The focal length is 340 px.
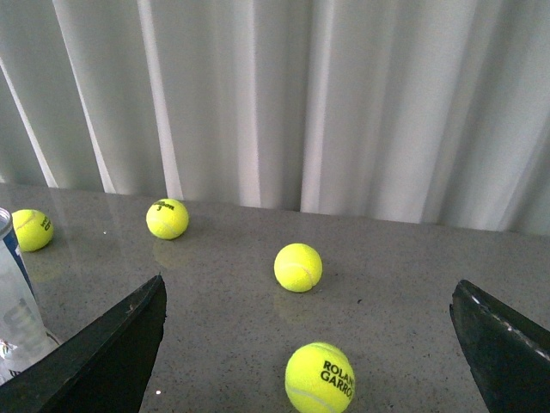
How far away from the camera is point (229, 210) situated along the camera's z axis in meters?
0.68

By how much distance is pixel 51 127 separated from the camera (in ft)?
2.21

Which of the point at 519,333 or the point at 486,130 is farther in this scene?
the point at 486,130

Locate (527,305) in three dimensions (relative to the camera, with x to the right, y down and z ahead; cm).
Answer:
(35.0, 13.2, 47.1)

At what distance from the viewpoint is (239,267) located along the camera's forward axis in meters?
0.53

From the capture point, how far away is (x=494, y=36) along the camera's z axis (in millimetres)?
497

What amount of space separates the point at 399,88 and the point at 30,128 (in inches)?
27.02

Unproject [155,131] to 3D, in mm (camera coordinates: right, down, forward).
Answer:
(-232, -154, 660)

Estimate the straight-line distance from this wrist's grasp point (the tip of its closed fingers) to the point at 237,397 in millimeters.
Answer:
307

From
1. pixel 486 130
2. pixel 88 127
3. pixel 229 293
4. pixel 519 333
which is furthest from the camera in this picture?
pixel 88 127

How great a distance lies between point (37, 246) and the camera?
54.3 centimetres

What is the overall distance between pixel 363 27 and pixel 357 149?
0.20m

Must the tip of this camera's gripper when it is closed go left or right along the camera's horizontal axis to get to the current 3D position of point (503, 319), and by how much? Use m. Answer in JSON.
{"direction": "right", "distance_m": 0.046}

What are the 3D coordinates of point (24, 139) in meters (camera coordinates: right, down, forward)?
(-0.522, -0.147, 0.704)

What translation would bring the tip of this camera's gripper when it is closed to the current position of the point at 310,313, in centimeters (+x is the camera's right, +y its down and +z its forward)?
(3.9, 11.3, 35.0)

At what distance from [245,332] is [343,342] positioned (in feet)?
0.39

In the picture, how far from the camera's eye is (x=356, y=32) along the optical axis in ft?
1.66

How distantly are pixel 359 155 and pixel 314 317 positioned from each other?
31.5cm

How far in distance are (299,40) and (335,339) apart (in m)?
0.44

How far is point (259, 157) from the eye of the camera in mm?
627

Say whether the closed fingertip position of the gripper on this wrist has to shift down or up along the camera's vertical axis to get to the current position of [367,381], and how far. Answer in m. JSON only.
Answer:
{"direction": "down", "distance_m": 0.163}

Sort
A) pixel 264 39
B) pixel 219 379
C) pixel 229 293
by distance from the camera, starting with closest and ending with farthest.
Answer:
pixel 219 379
pixel 229 293
pixel 264 39

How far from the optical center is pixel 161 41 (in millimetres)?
538

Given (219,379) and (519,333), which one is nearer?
(519,333)

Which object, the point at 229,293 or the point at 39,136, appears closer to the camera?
the point at 229,293

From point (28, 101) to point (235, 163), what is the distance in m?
0.40

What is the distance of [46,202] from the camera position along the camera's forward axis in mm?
685
